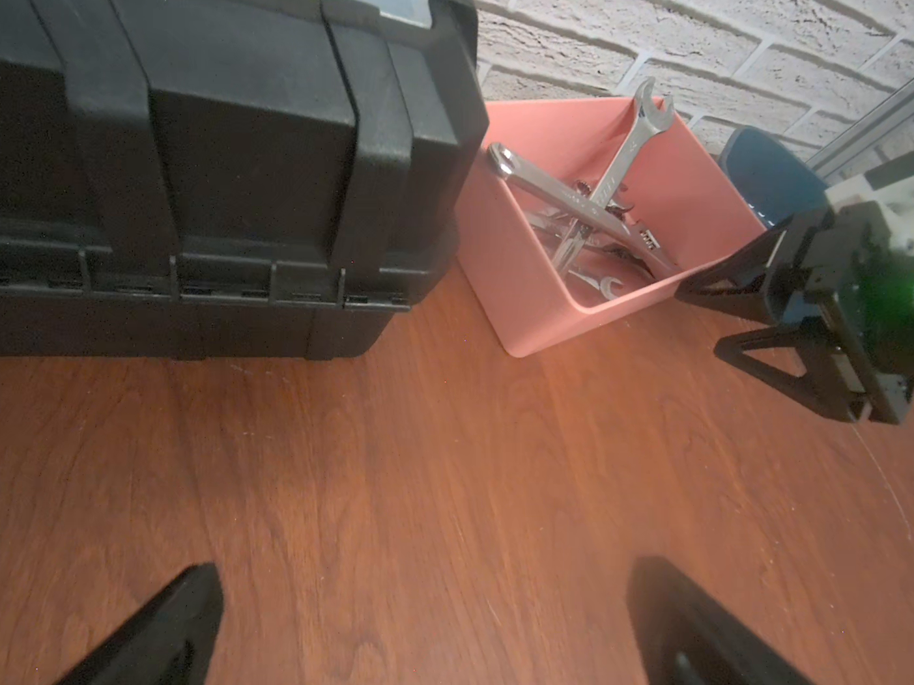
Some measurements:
Question: sideways move needed to align with the pink storage box @ x=701, y=221?
Answer: right 252mm

Question: How far should the fingers shift up or down, in the wrist frame, to be in line with the large adjustable wrench @ x=654, y=121?
Answer: up 60mm

Question: Along the tool's pointing axis, how far past the tip is the large adjustable wrench @ x=654, y=121?
Answer: 359mm

